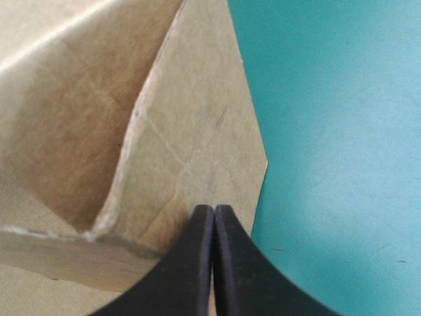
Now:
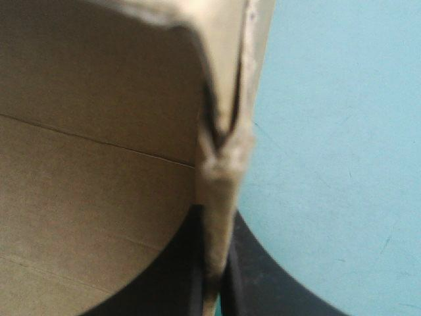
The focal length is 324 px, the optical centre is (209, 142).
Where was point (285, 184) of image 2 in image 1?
[362, 98]
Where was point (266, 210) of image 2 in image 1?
[337, 121]
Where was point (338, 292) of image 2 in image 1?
[401, 207]
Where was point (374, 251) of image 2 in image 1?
out of view
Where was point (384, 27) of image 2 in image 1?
out of view
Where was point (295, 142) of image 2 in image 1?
[381, 59]
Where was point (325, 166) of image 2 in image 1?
[412, 83]
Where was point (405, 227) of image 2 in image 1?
out of view
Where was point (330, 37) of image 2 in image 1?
out of view
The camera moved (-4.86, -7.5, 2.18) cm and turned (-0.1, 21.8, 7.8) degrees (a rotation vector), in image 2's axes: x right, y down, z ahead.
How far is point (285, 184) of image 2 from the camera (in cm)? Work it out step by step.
In image 1: (362, 98)
Lens distortion: small
Corrected for the turn = (362, 98) rotated by (0.1, -21.8, -7.8) degrees = (223, 91)
Parallax in y = 91 − 184 = -93 px
Pixels from centre = 91 − 142 = -51 px
Depth = (focal length × move down − pixels from centre × move ahead) / parallax = (324 × (-7.5) − (-51) × 2.18) / (-93) = (-2430 − (-111.18)) / (-93) = -2318.82 / (-93) = 24.9 cm
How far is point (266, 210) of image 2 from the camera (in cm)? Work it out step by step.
In image 1: (337, 121)
Lens distortion: small
Corrected for the turn = (337, 121) rotated by (0.1, -21.8, -7.8) degrees = (204, 114)
Parallax in y = 114 − 210 = -96 px
Pixels from centre = 114 − 142 = -28 px
Depth = (focal length × move down − pixels from centre × move ahead) / parallax = (324 × (-7.5) − (-28) × 2.18) / (-96) = (-2430 − (-61.04)) / (-96) = -2368.96 / (-96) = 24.7 cm
